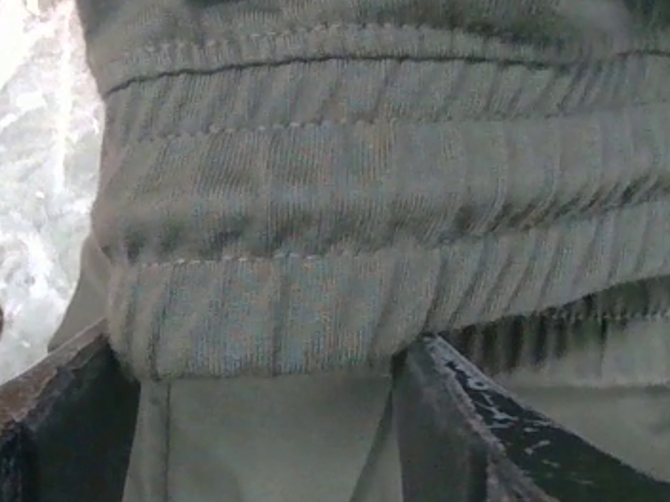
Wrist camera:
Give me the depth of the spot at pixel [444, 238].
approx. 133mm
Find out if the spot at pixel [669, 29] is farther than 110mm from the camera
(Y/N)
Y
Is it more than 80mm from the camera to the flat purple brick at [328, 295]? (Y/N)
no flat purple brick in view
